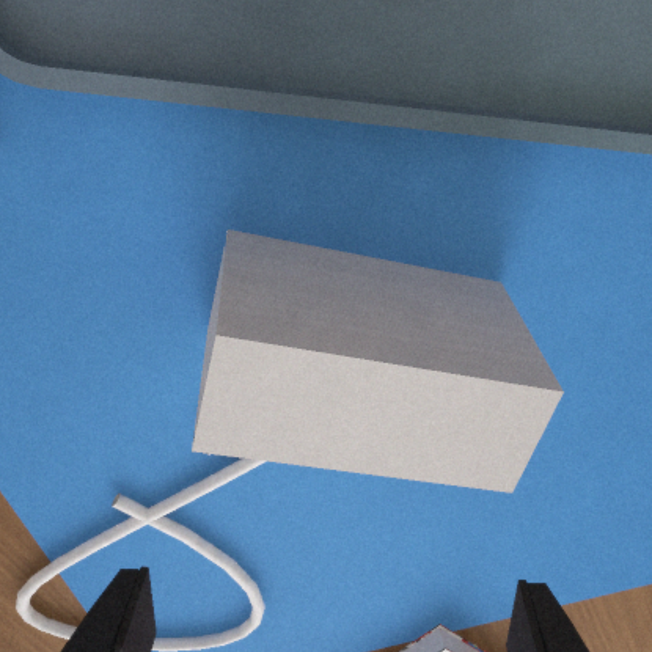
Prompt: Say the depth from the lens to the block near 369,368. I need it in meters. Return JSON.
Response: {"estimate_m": 0.239}

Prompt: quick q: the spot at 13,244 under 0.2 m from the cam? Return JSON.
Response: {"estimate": false}

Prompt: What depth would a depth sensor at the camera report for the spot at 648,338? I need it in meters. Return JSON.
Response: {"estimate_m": 0.339}

